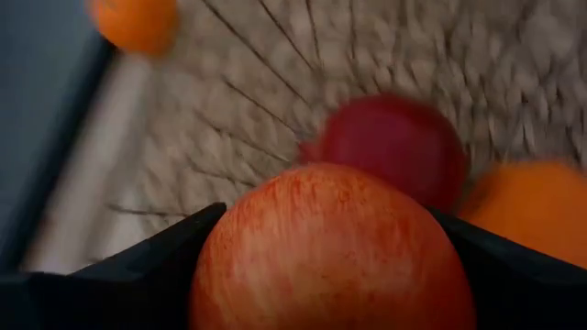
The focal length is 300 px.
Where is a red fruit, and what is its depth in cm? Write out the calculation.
Location: (328, 256)
Edge pixels: (204, 247), (452, 247)
Size in pixels = 452 - 204 = 248 px
True size ≈ 6.4 cm
Distance from the camera = focal length * true size / size in pixels = 300 * 6.4 / 248 = 7.7 cm
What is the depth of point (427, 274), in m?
0.070
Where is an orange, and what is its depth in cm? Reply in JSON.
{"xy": [135, 22], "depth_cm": 26.6}
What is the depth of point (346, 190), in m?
0.077
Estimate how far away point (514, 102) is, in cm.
20.0
